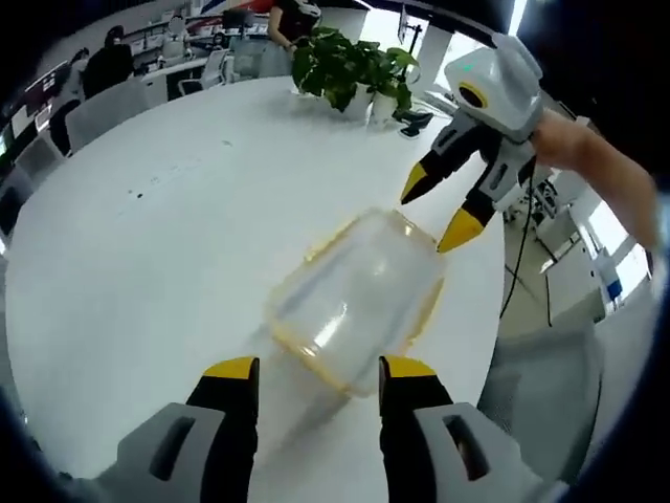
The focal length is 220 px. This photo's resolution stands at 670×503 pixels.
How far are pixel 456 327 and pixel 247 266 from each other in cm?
27.3

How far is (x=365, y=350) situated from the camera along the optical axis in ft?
0.693

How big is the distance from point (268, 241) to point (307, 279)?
6.9 cm

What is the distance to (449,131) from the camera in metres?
0.179

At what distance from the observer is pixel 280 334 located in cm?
20.3

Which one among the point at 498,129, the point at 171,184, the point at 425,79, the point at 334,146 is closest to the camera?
the point at 498,129

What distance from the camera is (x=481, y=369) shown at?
0.214m

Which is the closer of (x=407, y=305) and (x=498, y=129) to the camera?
(x=498, y=129)

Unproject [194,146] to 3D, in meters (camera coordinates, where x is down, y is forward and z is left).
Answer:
(-0.227, 0.365, 0.284)

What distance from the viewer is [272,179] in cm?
33.5

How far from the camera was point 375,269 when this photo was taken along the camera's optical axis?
27.3 cm

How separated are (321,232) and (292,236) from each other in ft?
0.130

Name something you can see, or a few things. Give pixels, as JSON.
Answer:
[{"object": "white table", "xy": [136, 262]}]

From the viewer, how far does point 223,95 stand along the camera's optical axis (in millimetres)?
587

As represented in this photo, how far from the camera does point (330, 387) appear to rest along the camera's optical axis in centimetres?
18.3

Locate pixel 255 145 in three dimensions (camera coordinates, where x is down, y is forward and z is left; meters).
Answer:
(-0.219, 0.394, 0.147)

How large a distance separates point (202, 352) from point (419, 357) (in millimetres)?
228

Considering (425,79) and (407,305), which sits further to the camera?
(425,79)
